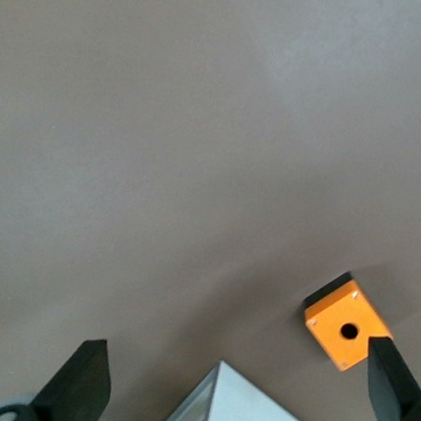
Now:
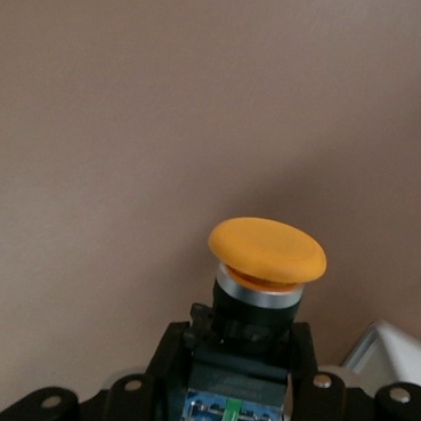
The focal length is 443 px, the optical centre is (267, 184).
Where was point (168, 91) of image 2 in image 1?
[81, 158]
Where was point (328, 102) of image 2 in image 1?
[200, 186]
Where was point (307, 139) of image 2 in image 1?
[182, 211]
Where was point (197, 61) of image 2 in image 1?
[106, 139]
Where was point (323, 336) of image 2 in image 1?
[178, 366]
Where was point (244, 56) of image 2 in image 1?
[142, 142]
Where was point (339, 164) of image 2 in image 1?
[204, 234]
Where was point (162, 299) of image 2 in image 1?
[54, 317]
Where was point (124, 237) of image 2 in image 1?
[31, 263]
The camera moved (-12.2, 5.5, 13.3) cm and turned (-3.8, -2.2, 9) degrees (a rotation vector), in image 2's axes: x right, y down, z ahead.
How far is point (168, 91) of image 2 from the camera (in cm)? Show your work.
Match in image 1: (81, 158)
Lens distortion: small
Corrected for the turn = (81, 158) rotated by (3.8, 2.2, -9) degrees = (96, 157)
Parallax in x = 96 - 168 = -72 px
Pixels from centre = 96 - 267 = -171 px
Depth = (focal length * move right - pixels from centre * move ahead) / parallax = (443 * (-12.2) - (-171) * 13.3) / (-72) = (-5404.6 - (-2274.3)) / (-72) = -3130.3 / (-72) = 43.5 cm
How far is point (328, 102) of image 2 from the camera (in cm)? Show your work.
Match in image 1: (200, 186)
Lens distortion: small
Corrected for the turn = (200, 186) rotated by (3.8, 2.2, -9) degrees = (216, 166)
Parallax in x = 216 - 328 = -112 px
Pixels from centre = 216 - 267 = -51 px
Depth = (focal length * move right - pixels from centre * move ahead) / parallax = (443 * (-12.2) - (-51) * 13.3) / (-112) = (-5404.6 - (-678.3)) / (-112) = -4726.3 / (-112) = 42.2 cm
